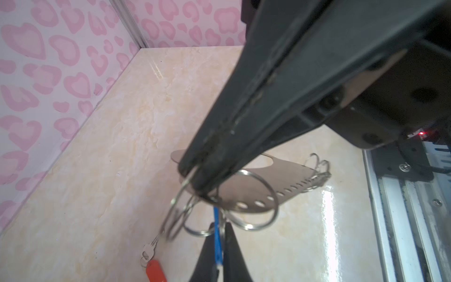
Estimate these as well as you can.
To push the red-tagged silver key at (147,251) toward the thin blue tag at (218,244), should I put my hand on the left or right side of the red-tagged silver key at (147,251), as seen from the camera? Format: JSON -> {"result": "left"}
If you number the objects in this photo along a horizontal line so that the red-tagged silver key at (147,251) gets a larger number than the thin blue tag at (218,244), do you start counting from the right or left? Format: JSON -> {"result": "right"}
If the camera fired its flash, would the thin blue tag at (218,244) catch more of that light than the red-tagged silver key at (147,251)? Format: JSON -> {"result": "yes"}
